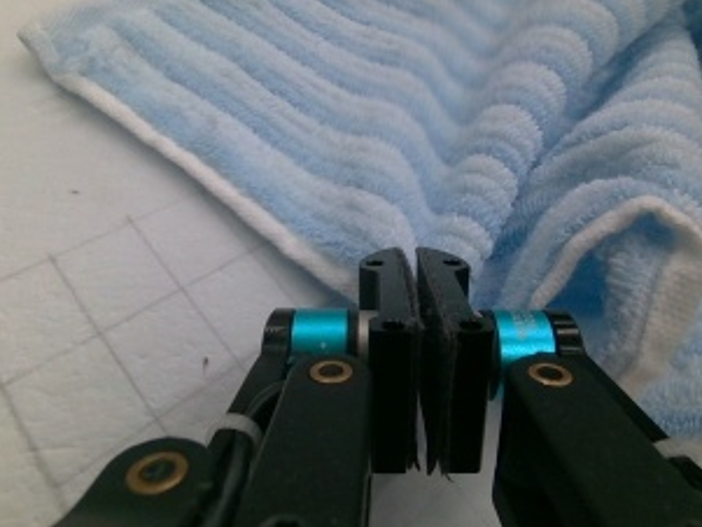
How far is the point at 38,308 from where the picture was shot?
0.111 m

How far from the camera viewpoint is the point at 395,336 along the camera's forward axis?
7.5 cm

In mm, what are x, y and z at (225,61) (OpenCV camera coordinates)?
(-40, -64, 163)

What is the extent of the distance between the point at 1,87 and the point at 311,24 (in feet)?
0.320

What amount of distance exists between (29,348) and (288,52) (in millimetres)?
118

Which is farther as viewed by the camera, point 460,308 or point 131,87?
point 131,87

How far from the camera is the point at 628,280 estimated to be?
101mm

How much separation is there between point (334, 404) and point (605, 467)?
3.1 cm

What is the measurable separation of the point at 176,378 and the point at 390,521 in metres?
0.053

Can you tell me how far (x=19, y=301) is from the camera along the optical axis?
0.111 metres

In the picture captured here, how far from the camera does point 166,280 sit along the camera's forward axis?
0.121 m

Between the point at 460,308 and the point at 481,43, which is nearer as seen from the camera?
the point at 460,308

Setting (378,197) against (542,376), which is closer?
(542,376)

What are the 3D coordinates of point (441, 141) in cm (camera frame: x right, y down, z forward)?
(2.8, -3.8, 15.6)

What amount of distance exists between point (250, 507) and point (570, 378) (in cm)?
4.5

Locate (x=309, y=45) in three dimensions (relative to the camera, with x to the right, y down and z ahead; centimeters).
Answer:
(-1.4, -7.4, 17.2)

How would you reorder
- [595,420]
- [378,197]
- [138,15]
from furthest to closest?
1. [138,15]
2. [378,197]
3. [595,420]

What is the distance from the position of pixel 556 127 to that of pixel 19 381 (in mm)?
154

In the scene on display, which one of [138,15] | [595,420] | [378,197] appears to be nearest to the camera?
[595,420]

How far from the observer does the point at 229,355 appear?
113 millimetres

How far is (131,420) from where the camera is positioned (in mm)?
101

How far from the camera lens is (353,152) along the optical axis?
0.464ft

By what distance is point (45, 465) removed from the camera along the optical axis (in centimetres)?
9.4
